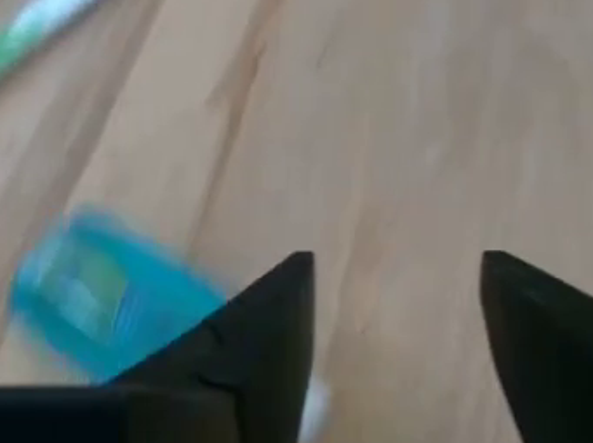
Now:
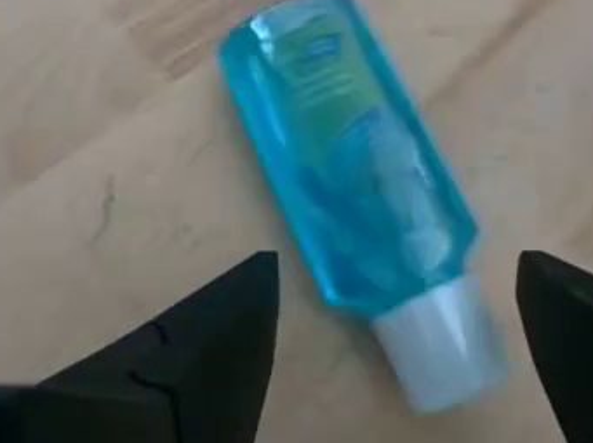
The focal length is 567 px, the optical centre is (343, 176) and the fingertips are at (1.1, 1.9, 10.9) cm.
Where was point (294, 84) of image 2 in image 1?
[63, 312]
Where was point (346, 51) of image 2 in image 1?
[87, 270]
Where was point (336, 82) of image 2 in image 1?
[87, 298]
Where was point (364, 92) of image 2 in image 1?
[114, 285]
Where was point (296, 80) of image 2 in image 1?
[64, 309]
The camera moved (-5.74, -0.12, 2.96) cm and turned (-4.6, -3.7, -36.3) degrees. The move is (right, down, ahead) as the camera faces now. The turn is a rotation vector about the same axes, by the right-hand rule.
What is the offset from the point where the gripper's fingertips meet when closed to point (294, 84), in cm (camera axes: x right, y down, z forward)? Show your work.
In image 1: (63, 312)
Lens distortion: small
Corrected for the turn = (63, 312) rotated by (4.6, 3.7, 36.3) degrees = (95, 91)
Parallax in x = 95 - 294 = -199 px
Pixels from centre = 95 - 343 = -248 px
Depth = (focal length × move right - pixels from centre × move ahead) / parallax = (567 × (-5.74) - (-248) × 2.96) / (-199) = (-3254.58 - (-734.08)) / (-199) = -2520.5 / (-199) = 12.7 cm
Right of the camera = (x - centre x) × depth / focal length = (294 - 343) × 12.7 / 567 = -1.1 cm
Down from the camera = (y - centre y) × depth / focal length = (84 - 176) × 12.7 / 567 = -2.1 cm
Offset = (right, down, depth) - fingertips = (-1.1, -2.1, 12.7) - (1.1, 1.9, 10.9) = (-2.2, -4.0, 1.8) cm
Between the fingers? no
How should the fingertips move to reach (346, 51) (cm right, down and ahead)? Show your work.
In image 1: (87, 270)
Lens distortion: small
Corrected for the turn = (87, 270) rotated by (4.6, 3.7, 36.3) degrees = (135, 71)
Parallax in x = 135 - 346 = -211 px
Pixels from centre = 135 - 343 = -208 px
Depth = (focal length × move right - pixels from centre × move ahead) / parallax = (567 × (-5.74) - (-208) × 2.96) / (-211) = (-3254.58 - (-615.68)) / (-211) = -2638.9 / (-211) = 12.5 cm
Right of the camera = (x - centre x) × depth / focal length = (346 - 343) × 12.5 / 567 = 0.1 cm
Down from the camera = (y - centre y) × depth / focal length = (51 - 176) × 12.5 / 567 = -2.8 cm
Offset = (right, down, depth) - fingertips = (0.1, -2.8, 12.5) - (1.1, 1.9, 10.9) = (-1.0, -4.7, 1.6) cm
Between the fingers? no
